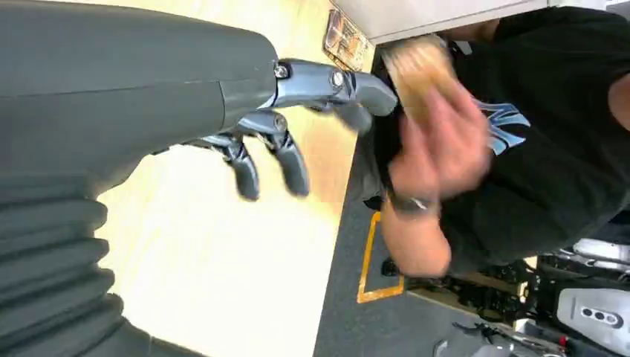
How far is the spot at pixel 496,163 from me, looking through this camera? Give it in m. -> 0.472 m
Calculate the distance from the spot at pixel 221,169 to the spot at pixel 542,95. Give it in m. -> 0.461 m
Could you figure out which of the spot at pixel 455,240 and the spot at pixel 114,246 is farther away? -> The spot at pixel 455,240
Okay, the spot at pixel 221,169 versus the spot at pixel 544,90: which one's closer to the camera? -> The spot at pixel 221,169
Camera distance of the spot at pixel 537,222? Give it in m. -> 0.438 m
Report the depth value at the spot at pixel 542,95. Give it in m. -> 0.461 m
Report the point-to-point distance between the spot at pixel 455,240 and the spot at pixel 114,246. Give it in m. -> 0.428 m
